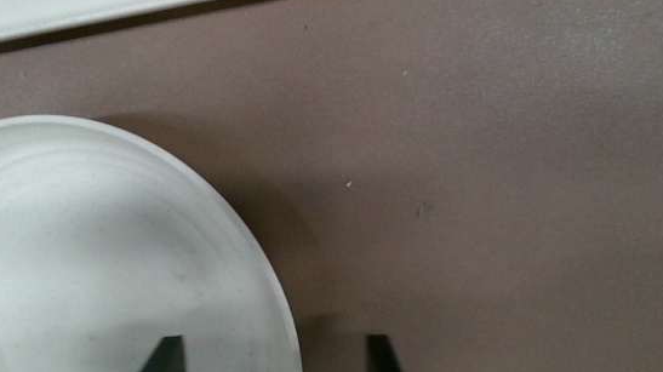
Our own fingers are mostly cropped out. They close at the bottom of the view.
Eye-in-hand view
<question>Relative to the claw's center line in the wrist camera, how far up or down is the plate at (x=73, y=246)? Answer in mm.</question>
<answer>up 28 mm</answer>
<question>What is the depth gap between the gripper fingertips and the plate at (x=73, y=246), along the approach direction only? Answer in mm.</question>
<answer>45 mm</answer>
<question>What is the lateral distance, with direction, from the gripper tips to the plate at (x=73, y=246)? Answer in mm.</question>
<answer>left 91 mm</answer>
